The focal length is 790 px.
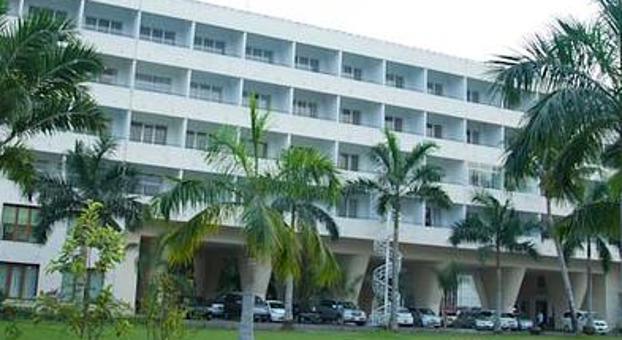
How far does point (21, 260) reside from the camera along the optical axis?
4226cm

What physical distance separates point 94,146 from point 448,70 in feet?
91.6

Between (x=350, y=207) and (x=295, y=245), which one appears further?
(x=350, y=207)

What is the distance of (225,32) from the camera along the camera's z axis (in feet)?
161

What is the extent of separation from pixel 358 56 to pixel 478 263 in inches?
651

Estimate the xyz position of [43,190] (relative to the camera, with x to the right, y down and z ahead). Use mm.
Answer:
(-11535, 880, 33916)

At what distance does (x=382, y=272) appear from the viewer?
162ft

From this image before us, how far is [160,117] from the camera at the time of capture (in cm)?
4580

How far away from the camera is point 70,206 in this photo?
34178mm

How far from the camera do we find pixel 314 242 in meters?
16.7

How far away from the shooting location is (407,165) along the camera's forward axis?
4084cm

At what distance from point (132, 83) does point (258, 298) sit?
1410 cm

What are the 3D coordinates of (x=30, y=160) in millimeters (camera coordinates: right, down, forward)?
(-8044, -275, 22520)

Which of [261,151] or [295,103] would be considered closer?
[261,151]

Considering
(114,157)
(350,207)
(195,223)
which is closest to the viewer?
(195,223)

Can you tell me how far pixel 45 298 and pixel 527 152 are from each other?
10.6 m

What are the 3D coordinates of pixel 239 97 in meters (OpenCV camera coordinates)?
(-4.32, -4.41, 47.56)

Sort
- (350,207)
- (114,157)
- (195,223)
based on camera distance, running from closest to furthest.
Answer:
(195,223), (114,157), (350,207)

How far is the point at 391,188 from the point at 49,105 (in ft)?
82.8

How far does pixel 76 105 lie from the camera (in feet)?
64.4

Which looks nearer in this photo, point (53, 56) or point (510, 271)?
point (53, 56)

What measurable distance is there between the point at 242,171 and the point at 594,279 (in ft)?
171

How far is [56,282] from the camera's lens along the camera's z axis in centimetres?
4305
